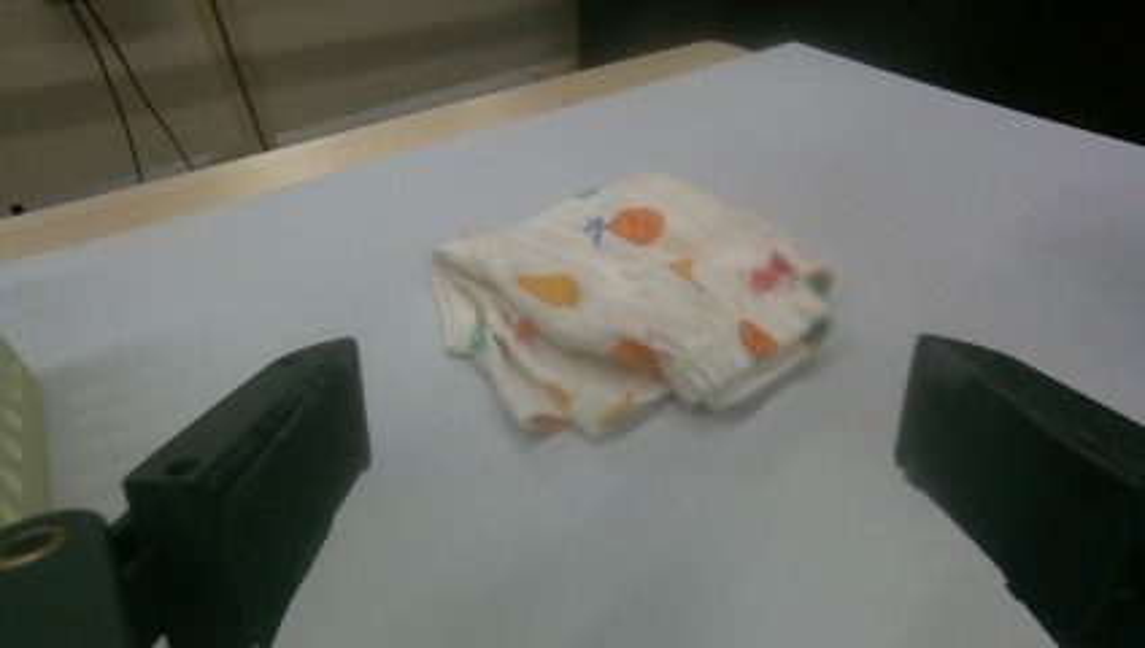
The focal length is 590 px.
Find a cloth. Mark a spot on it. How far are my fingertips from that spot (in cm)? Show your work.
Where the fingertips would meet: pixel (623, 363), depth ≈ 11.4 cm
Cloth: pixel (641, 298), depth ≈ 24.6 cm
Forward = object depth - fingertip depth = 24.6 - 11.4 = 13.2 cm
Right of the fingertips ≈ 1.9 cm
Down from the fingertips ≈ -1.8 cm
Straight-line distance = √(forward² + right² + down²) = √(13.2² + 1.9² + (-1.8)²) = 13.5 cm
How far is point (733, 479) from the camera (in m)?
0.20
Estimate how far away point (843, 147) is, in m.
0.41
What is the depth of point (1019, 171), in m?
0.38
